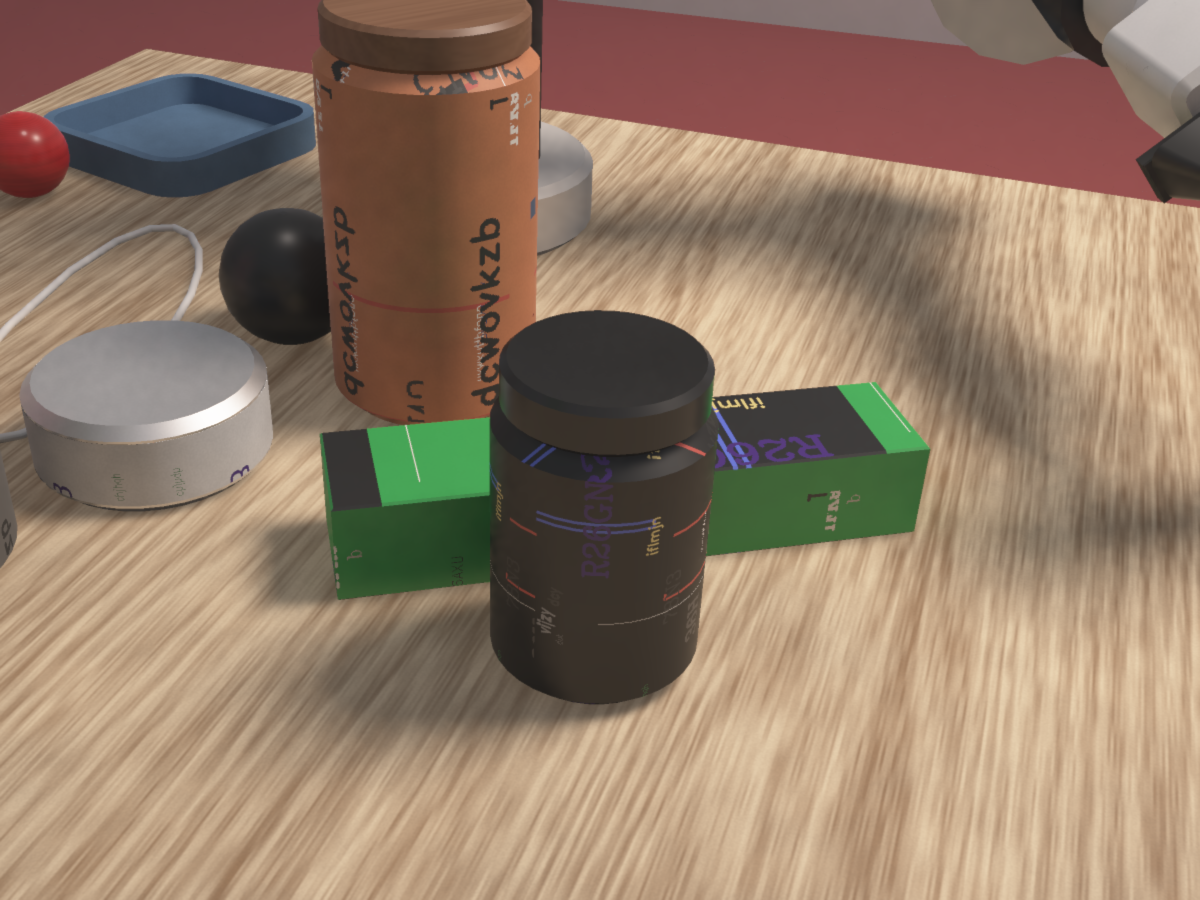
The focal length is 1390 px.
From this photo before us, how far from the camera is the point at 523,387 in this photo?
0.364 meters

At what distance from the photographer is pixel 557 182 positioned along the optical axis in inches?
26.19

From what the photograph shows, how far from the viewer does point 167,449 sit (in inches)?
18.53

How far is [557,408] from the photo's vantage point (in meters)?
0.358

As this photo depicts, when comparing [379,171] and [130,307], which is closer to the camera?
[379,171]

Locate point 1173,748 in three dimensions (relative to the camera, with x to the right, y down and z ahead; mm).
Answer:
(167, 87, 406)

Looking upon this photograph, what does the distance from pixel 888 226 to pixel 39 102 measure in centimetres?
50.5

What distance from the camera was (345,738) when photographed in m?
0.396

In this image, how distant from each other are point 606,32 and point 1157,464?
2815 millimetres

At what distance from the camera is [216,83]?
818mm

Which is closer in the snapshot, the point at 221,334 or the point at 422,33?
the point at 422,33

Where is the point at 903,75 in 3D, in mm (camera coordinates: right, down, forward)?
(652, -804, 2993)

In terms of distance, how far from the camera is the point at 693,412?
367mm

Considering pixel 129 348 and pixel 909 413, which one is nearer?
pixel 129 348

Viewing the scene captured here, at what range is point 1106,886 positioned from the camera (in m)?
0.362

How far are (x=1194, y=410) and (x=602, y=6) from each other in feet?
9.808

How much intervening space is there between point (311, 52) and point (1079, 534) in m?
2.732

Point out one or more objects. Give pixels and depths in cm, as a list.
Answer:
- can (147, 415): 47.2 cm
